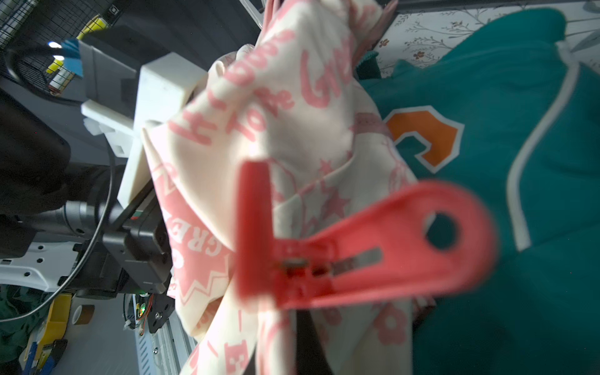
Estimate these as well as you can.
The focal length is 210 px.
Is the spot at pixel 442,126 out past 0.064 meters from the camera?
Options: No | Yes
Yes
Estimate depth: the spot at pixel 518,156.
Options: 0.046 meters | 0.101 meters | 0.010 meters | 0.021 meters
0.101 meters
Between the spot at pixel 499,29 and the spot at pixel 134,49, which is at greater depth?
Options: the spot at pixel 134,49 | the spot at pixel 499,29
the spot at pixel 499,29
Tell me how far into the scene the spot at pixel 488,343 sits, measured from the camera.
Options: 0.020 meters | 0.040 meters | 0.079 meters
0.079 meters
